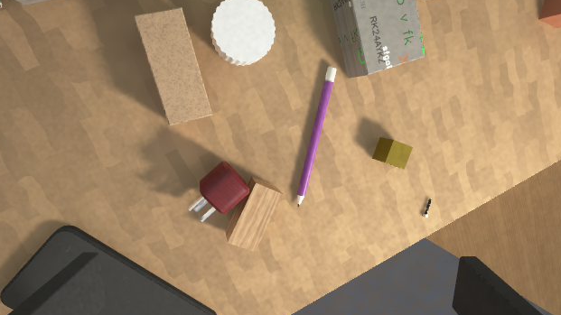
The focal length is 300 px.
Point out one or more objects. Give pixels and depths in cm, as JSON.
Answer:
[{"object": "box", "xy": [173, 65], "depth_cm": 20.2}, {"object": "plug", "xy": [220, 189], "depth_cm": 21.8}, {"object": "phone", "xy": [120, 282], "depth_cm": 23.8}, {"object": "block", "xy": [253, 215], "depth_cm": 24.2}, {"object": "cap", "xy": [242, 30], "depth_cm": 21.5}, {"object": "pen", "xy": [316, 133], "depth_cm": 25.9}]

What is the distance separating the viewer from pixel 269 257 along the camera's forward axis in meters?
0.277

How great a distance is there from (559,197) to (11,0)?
2075 millimetres

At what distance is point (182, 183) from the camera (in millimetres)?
245

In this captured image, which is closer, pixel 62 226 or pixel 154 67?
pixel 154 67

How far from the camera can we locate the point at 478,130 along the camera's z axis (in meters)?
0.312

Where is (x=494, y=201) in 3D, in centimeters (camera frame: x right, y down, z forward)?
(99.8, 20.7, 140.9)

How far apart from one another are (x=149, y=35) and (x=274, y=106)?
0.105 meters

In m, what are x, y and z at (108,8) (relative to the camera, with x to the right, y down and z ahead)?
(-0.120, -0.104, 0.212)

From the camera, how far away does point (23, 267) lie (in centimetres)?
22.0

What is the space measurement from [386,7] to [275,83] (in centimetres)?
10.1

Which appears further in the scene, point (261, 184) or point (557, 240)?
point (557, 240)

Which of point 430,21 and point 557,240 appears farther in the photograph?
point 557,240

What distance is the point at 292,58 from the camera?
0.251 metres

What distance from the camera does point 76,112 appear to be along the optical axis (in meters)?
0.218

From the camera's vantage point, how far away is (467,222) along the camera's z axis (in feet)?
4.557

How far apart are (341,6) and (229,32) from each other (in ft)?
0.299

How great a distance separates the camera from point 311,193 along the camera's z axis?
276 mm
